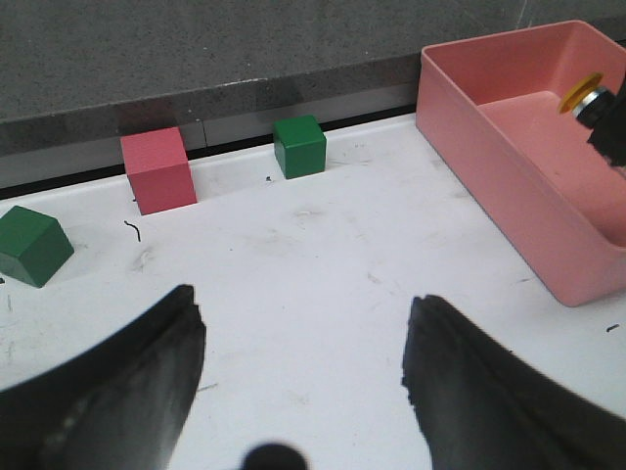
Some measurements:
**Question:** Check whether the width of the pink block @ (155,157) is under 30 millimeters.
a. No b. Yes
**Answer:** a

